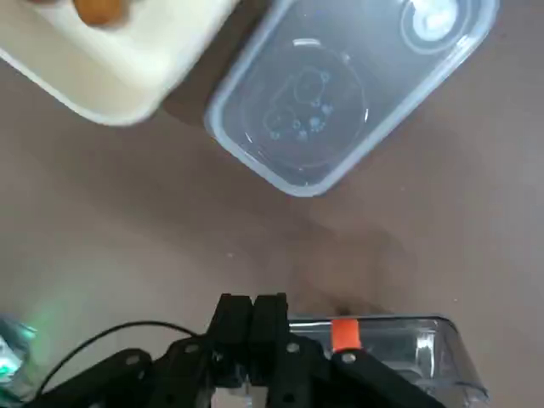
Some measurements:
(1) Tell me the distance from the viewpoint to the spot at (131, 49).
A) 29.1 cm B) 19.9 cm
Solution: B
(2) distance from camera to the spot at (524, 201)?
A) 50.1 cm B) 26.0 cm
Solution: B
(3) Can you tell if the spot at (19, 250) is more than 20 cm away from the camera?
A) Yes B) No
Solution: A
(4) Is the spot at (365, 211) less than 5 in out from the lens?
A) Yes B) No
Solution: B
